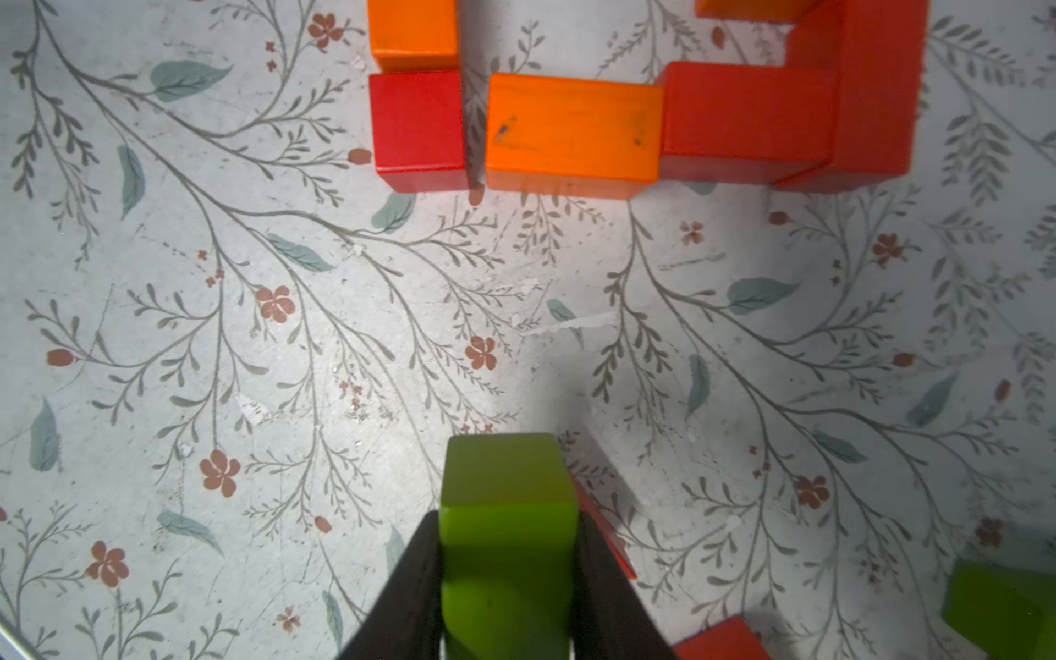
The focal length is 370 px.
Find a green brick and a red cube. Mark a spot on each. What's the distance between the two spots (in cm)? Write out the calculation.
Green brick: at (507, 496), depth ≈ 7.9 cm
Red cube: at (416, 102), depth ≈ 12.2 cm
Difference in the image plane ≈ 10.7 cm
Depth difference = 12.2 - 7.9 = 4.3 cm
Distance = √(difference in the image plane² + depth difference²) = √(10.7² + 4.3²) = 11.5 cm
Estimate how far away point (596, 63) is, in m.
0.151
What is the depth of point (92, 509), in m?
0.159
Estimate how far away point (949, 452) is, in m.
0.171
